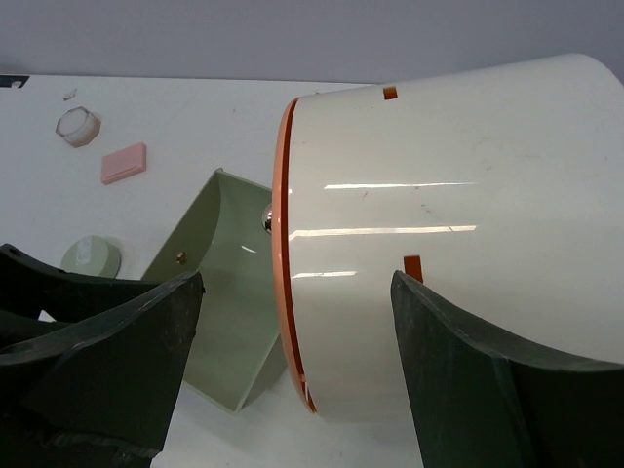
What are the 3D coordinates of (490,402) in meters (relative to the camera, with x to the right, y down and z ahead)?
(0.033, 0.030, 0.070)

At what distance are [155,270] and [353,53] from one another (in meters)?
0.378

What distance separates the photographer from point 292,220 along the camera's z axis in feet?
0.605

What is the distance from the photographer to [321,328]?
0.179m

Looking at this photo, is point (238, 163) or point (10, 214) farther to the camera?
point (10, 214)

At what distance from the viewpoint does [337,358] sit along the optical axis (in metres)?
0.182

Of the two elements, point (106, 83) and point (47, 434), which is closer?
point (47, 434)

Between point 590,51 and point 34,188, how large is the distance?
32.11 inches

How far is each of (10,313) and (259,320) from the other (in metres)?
0.265

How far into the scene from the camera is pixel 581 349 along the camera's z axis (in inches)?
6.34

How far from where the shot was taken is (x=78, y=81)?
2.440 feet

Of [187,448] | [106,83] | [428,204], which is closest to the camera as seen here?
[428,204]

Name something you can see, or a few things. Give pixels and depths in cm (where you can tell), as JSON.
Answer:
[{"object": "jar", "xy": [79, 126], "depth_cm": 63.7}, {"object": "green drawer", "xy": [210, 293]}]

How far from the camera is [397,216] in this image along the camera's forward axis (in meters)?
0.175

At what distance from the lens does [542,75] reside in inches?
7.72

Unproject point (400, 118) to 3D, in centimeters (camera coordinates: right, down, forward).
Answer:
(4.6, -6.3, 19.9)

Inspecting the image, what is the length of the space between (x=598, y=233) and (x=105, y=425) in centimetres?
18.6

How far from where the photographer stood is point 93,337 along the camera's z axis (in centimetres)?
8.3
